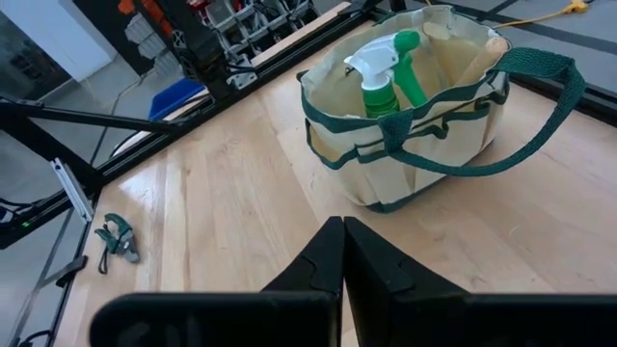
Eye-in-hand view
Is point (156, 236) nearer the camera than the green spray bottle at (382, 82), or is it the reverse?
1: the green spray bottle at (382, 82) 2: point (156, 236)
1
Distance from point (466, 226) to the green spray bottle at (382, 82)?
1: 29 cm 2: 9 cm 3: 16 cm
3
Which is closest to the camera between point (22, 108) and point (466, 226)?
1: point (22, 108) 2: point (466, 226)
2
